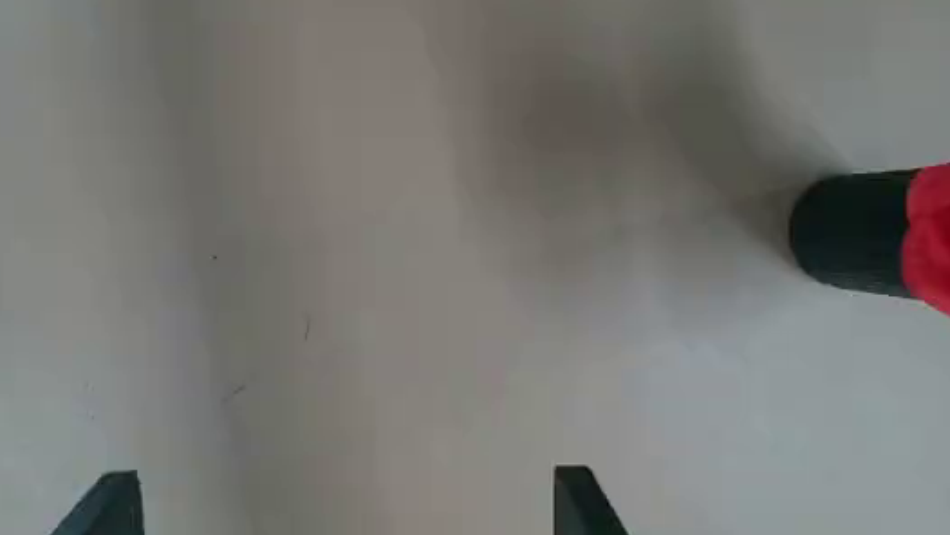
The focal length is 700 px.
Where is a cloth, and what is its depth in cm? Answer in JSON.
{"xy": [938, 196], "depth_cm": 29.4}
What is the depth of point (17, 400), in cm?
58.8
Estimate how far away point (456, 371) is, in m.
0.59
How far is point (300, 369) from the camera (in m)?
0.59
